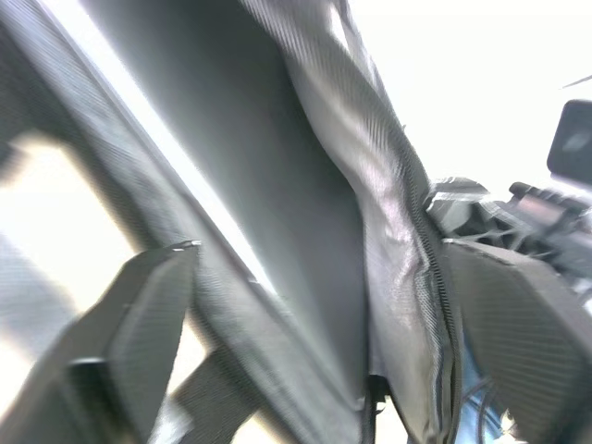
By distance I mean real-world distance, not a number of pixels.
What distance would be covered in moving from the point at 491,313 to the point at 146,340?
7.5 centimetres

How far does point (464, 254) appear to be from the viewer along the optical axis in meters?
0.096

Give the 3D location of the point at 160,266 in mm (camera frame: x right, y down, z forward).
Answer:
(-29, 10, 79)

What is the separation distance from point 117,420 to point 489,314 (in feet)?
0.263

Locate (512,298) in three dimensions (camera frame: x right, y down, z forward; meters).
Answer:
(0.045, 0.016, 0.075)

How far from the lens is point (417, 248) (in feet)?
0.392

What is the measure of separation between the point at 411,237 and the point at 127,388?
3.60 inches

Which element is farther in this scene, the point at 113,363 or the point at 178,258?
the point at 178,258

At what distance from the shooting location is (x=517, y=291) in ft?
0.241

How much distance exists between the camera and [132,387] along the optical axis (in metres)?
0.064

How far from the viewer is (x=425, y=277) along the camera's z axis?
0.385 feet

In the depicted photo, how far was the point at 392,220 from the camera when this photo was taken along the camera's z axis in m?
0.125

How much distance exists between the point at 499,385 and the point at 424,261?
0.044m

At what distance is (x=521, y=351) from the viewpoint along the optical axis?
7.2 cm

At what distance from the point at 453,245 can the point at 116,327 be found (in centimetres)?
8.5

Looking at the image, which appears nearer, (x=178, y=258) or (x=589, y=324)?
(x=589, y=324)

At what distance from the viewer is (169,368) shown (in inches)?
3.21

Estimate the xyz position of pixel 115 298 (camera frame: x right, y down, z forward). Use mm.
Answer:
(-35, 15, 69)

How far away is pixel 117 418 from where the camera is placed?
0.063m

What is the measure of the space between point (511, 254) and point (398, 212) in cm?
4.1
